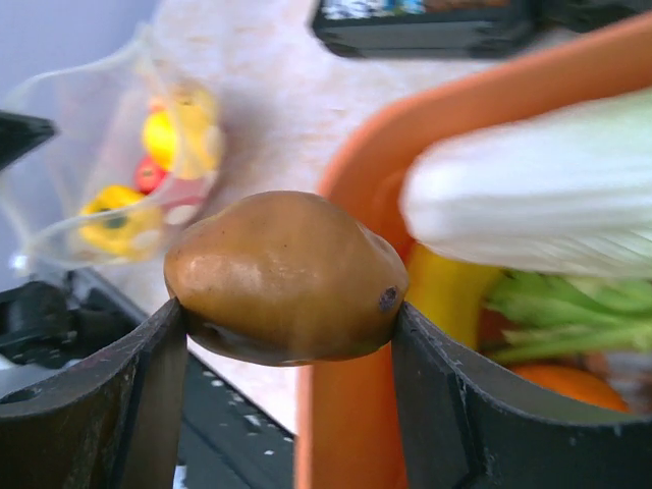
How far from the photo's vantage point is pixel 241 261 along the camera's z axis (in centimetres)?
12.5

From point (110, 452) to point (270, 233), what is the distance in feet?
0.23

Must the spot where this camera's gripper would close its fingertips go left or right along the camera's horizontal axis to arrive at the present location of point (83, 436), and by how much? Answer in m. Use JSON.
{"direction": "left", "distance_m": 0.026}

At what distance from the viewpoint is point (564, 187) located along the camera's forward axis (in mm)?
172

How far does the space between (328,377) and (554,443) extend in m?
0.17

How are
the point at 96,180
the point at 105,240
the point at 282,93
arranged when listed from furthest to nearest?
the point at 96,180 > the point at 282,93 > the point at 105,240

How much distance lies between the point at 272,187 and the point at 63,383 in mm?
417

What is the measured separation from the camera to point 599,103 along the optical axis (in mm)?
176

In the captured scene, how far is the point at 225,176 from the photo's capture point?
1.742 feet

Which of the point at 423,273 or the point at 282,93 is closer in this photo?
the point at 423,273

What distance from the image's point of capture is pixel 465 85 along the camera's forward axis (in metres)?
0.20

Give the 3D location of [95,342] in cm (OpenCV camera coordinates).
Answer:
(-28.1, 11.9, 52.0)

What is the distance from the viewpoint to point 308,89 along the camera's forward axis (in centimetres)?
48.6

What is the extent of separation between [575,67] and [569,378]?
153mm

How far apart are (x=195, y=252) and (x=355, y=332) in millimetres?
53

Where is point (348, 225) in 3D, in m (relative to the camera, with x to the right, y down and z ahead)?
(0.007, -0.006, 0.131)

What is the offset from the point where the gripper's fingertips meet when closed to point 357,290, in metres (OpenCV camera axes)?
(0.019, -0.009, -0.025)

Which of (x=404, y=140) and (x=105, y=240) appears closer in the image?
(x=404, y=140)

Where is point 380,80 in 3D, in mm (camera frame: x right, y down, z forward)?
(53, -160, 434)

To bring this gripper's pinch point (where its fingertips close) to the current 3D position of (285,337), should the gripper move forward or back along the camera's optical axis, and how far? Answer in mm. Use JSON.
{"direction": "back", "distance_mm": 24}

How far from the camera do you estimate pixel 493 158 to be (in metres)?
0.19

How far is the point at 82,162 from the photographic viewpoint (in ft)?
2.50

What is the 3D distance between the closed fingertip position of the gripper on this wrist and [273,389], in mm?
305

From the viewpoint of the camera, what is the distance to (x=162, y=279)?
556mm

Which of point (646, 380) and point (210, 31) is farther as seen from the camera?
point (210, 31)

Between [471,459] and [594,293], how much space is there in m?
0.22

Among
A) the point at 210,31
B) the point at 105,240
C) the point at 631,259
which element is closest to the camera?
the point at 631,259
